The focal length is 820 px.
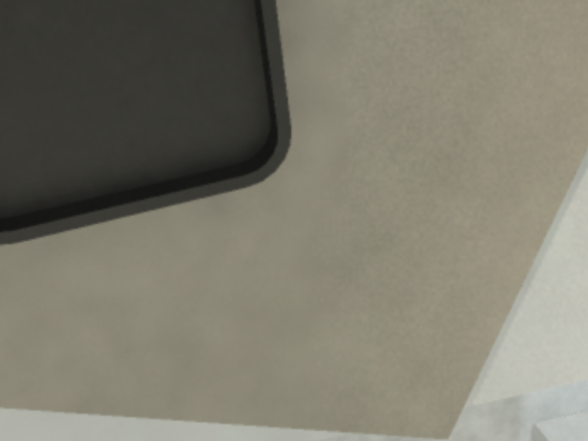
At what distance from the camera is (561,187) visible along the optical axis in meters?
0.347

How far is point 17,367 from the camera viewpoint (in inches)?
12.23

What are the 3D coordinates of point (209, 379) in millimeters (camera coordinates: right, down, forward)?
(-35, 65, 340)

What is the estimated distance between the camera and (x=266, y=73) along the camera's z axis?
27.5 centimetres

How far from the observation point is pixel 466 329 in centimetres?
37.0

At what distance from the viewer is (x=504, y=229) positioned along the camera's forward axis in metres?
0.349

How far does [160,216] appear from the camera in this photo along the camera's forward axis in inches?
11.73

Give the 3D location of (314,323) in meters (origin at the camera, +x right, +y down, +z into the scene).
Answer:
(0.008, 0.042, 0.343)

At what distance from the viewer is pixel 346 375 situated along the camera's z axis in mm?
362

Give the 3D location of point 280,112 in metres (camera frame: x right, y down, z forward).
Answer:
(-0.005, -0.037, 0.278)

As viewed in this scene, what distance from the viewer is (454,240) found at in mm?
344

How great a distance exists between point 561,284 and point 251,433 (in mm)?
155

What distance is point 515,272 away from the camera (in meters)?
0.362
